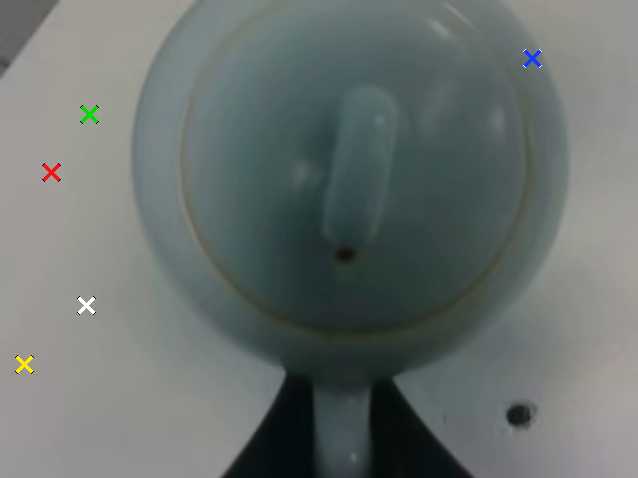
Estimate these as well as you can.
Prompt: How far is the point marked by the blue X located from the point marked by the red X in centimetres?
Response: The real-world distance between the point marked by the blue X and the point marked by the red X is approximately 21.1 cm.

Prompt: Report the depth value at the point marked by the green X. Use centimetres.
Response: The point marked by the green X lies at roughly 27.6 cm from the camera.

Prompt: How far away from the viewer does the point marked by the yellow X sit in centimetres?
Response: From the lens, the point marked by the yellow X is about 27.9 cm away.

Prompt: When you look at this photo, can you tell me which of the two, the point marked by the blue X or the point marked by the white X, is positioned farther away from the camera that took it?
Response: Depth comparison of the point marked by the blue X and the point marked by the white X: the farther is the point marked by the white X.

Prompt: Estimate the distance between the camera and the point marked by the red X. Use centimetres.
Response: The distance between the lens and the point marked by the red X is 27.9 cm.

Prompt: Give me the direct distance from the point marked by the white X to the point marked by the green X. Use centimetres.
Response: Straight-line distance, the point marked by the white X to the point marked by the green X: 8.6 cm.

